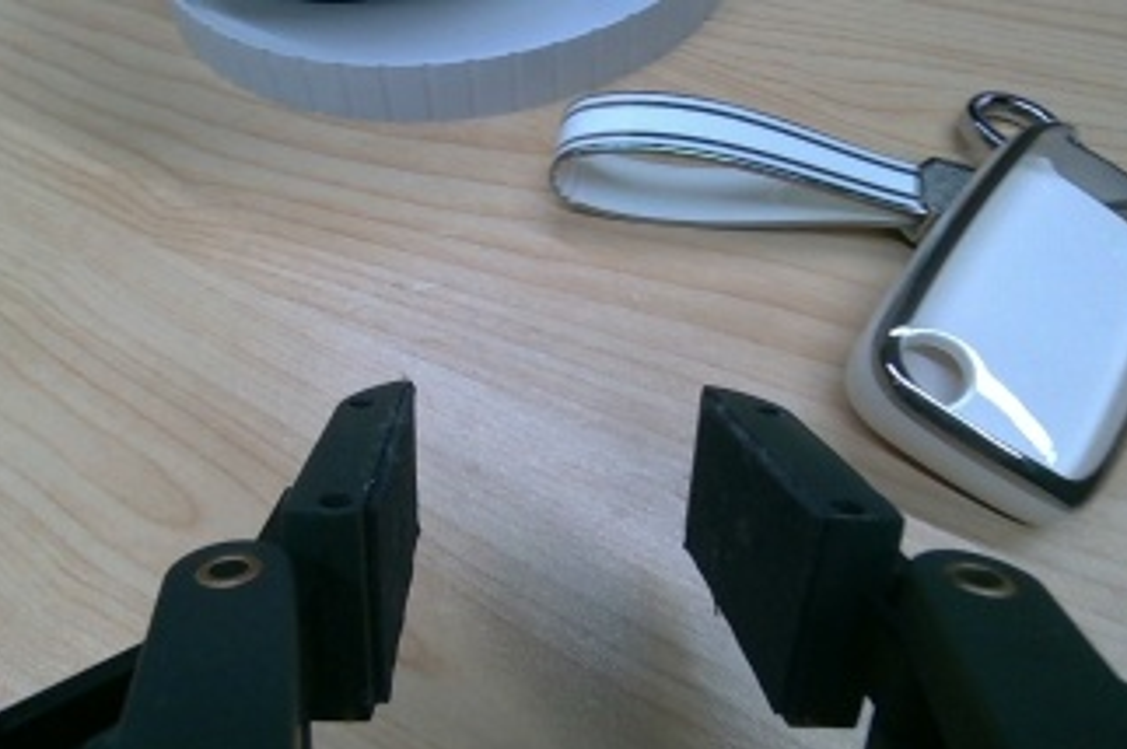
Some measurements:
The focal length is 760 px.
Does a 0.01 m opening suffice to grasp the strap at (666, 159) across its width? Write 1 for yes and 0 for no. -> 0
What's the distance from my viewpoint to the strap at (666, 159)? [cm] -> ~16.0 cm
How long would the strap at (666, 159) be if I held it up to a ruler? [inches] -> ~2.8 in
